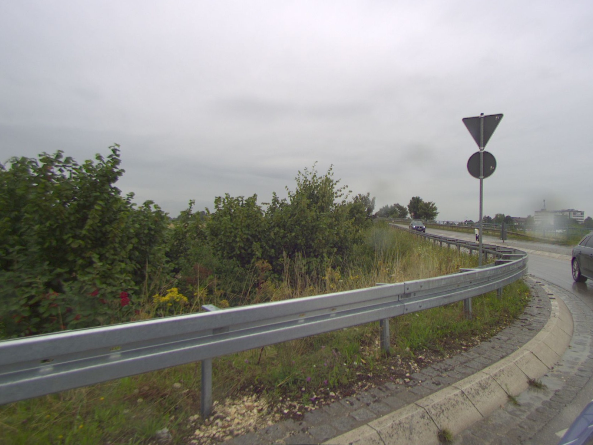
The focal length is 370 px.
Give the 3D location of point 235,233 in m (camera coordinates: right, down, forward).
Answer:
(-1.41, 0.25, 8.53)

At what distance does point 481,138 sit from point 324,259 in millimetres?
4348

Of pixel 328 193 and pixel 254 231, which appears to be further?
pixel 328 193

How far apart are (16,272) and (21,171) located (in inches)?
73.7

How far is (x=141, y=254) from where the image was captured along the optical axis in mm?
6883

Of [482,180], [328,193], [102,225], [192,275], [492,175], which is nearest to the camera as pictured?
[102,225]

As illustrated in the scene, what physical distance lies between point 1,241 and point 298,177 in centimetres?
644

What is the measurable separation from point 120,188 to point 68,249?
4.03ft

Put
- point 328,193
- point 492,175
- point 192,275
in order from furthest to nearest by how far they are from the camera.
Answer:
point 328,193, point 492,175, point 192,275

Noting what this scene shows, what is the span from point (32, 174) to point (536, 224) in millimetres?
48440

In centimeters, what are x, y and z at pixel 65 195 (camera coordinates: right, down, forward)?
(-387, -44, 630)

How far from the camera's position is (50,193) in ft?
17.4

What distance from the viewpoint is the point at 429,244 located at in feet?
65.6

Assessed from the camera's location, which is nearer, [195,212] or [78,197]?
[78,197]

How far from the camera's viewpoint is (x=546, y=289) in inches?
312

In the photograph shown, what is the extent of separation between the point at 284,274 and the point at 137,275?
121 inches

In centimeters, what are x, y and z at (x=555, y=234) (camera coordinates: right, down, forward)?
(2772, 124, 3857)

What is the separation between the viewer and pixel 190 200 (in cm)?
983

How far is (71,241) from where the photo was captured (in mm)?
5391

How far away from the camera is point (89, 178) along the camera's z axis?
6395 mm

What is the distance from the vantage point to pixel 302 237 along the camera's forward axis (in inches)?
339

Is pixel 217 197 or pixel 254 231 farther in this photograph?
pixel 217 197

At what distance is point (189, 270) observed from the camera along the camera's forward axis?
24.8ft
